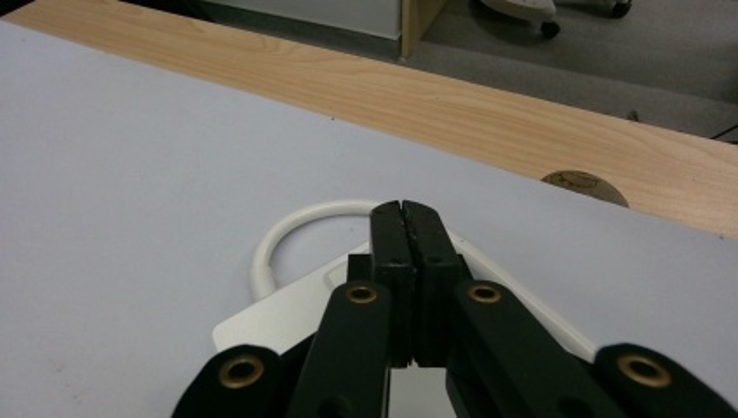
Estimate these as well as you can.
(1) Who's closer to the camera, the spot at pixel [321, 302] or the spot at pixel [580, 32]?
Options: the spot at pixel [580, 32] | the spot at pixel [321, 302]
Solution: the spot at pixel [321, 302]
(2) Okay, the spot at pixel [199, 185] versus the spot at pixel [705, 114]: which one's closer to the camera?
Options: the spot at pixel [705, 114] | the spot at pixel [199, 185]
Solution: the spot at pixel [199, 185]
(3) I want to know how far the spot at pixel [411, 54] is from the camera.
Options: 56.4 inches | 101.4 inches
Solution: 56.4 inches
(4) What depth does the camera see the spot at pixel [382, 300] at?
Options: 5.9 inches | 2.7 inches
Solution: 2.7 inches
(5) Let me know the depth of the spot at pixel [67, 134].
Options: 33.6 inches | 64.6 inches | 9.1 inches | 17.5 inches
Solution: 9.1 inches
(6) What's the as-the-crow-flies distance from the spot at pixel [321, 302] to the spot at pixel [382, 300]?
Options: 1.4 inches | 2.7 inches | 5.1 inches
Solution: 2.7 inches
